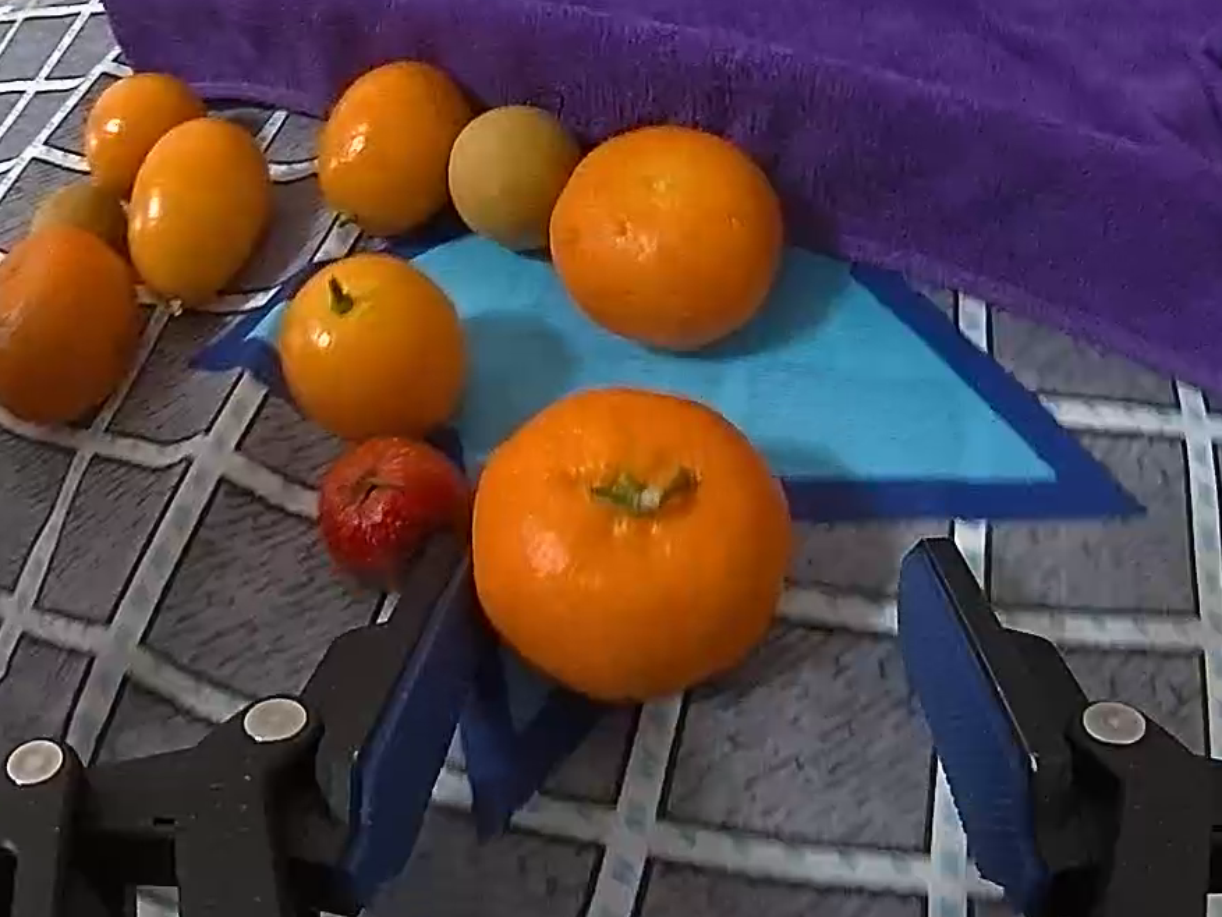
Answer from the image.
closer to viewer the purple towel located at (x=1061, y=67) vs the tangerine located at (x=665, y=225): tangerine
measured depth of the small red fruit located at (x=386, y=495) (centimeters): 12
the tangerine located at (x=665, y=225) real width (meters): 0.04
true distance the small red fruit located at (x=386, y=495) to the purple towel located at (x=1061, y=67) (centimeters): 17
